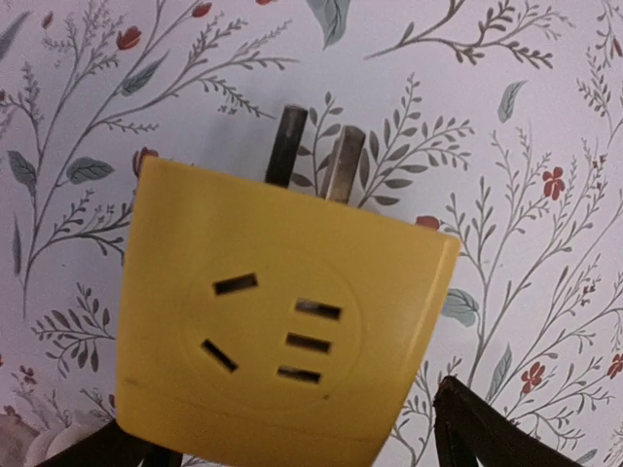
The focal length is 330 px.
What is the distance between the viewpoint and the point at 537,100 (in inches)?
4.25

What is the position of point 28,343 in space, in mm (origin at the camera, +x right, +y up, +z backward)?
(-134, -55, -113)

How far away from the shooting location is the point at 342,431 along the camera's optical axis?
0.055 meters

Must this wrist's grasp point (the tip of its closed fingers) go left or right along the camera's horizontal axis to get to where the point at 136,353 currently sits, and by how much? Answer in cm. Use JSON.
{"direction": "left", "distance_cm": 3.2}

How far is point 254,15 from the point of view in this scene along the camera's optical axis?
0.104m

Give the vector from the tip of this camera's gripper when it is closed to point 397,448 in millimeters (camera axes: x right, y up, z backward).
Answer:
(39, -44, -28)

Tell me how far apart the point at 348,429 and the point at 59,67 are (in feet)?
0.536

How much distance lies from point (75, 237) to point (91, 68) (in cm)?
6.9

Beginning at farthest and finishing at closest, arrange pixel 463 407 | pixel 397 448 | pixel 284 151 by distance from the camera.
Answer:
1. pixel 397 448
2. pixel 284 151
3. pixel 463 407

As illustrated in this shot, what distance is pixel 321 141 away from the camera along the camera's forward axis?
0.356 feet

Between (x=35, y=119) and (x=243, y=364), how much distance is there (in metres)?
0.138

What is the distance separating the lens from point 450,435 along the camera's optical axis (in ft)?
0.262

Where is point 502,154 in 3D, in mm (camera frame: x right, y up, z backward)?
(74, 28, -110)

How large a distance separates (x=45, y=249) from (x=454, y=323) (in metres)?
0.169

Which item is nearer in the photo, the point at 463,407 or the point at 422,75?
the point at 463,407

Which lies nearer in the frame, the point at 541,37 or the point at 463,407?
the point at 463,407

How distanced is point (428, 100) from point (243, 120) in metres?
0.066

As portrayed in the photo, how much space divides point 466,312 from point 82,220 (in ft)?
0.503

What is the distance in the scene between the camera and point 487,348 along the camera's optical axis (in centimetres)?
11.7

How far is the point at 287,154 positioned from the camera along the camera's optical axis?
0.096 meters

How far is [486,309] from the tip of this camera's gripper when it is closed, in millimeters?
76

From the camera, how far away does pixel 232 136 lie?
4.24 inches

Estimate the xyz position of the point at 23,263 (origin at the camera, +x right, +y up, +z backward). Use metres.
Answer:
(-0.127, -0.016, -0.110)

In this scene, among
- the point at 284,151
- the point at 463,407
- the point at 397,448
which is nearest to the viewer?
the point at 463,407

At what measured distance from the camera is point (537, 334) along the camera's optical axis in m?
0.117

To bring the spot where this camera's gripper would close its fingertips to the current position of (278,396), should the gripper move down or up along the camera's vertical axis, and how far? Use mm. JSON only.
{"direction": "up", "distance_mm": 23}

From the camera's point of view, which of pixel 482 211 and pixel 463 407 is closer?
pixel 463 407
